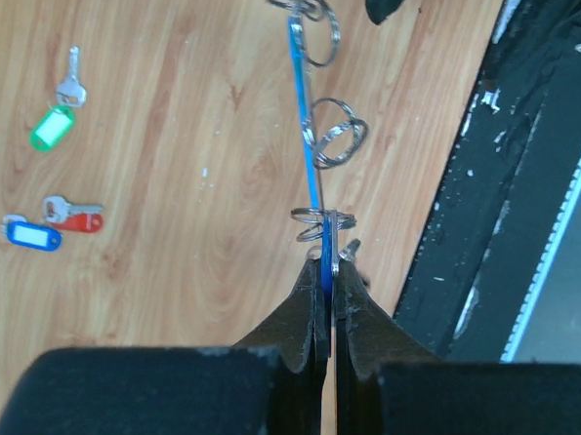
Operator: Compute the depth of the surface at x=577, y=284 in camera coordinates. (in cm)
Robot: 38.7
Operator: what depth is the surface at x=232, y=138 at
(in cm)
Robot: 39.3
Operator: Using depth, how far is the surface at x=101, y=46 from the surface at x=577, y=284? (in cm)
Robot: 49.9
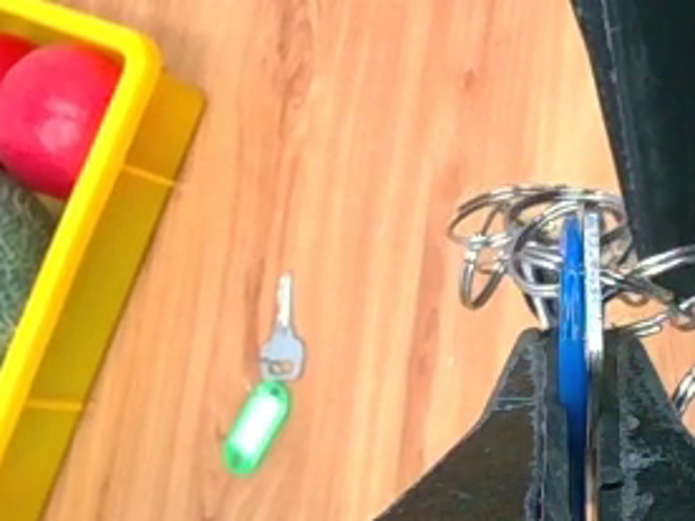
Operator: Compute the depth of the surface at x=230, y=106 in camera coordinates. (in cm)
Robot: 59.4
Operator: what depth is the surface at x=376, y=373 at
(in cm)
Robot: 51.5
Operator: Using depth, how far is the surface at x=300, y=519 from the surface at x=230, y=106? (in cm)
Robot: 21.6
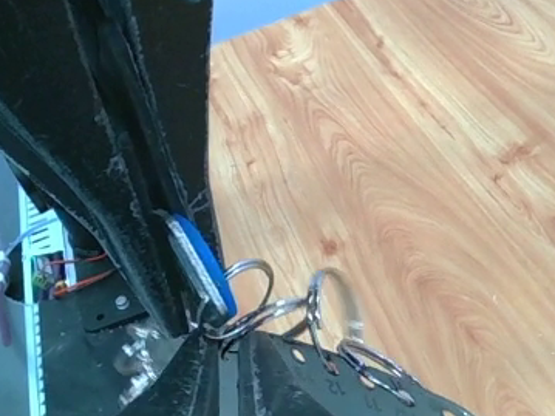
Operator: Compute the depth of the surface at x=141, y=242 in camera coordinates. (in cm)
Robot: 12.1
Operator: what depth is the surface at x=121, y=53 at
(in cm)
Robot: 10.1
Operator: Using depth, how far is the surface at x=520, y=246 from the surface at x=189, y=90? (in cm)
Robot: 41.7
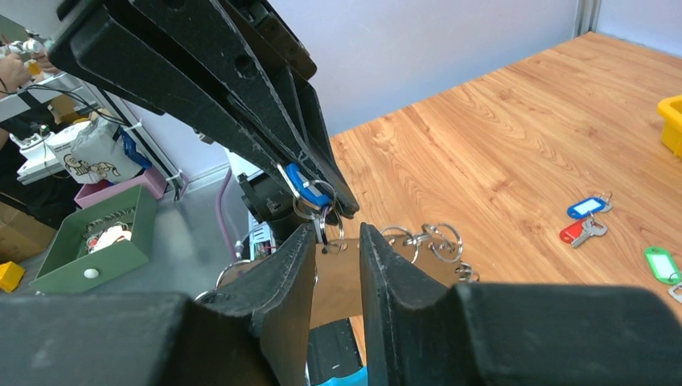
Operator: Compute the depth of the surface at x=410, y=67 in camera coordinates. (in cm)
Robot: 77.0
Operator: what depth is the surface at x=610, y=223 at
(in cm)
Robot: 43.1
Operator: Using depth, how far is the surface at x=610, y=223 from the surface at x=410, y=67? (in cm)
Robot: 49.9
